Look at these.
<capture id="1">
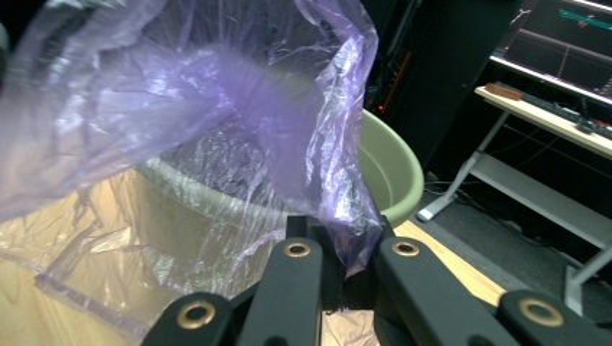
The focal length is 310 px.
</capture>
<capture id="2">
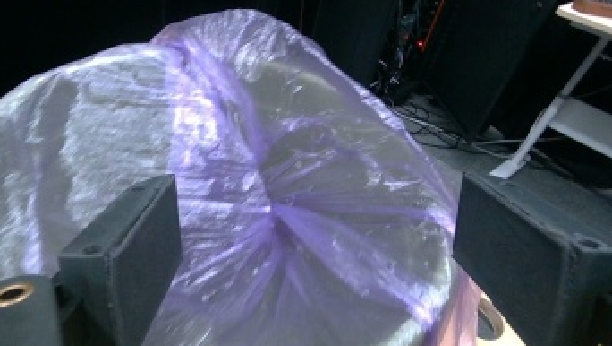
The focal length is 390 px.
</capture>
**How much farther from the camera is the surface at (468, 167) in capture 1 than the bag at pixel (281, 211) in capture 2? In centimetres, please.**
161 centimetres

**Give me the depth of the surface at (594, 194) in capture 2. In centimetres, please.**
182 centimetres

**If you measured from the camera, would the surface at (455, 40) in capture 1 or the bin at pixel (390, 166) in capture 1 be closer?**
the bin at pixel (390, 166) in capture 1

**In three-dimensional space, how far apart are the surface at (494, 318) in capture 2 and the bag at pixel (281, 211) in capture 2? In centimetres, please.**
30 centimetres

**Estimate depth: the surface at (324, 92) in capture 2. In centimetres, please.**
21 centimetres

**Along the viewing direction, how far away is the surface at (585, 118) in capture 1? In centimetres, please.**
138 centimetres

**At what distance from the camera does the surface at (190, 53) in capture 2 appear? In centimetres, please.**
21 centimetres

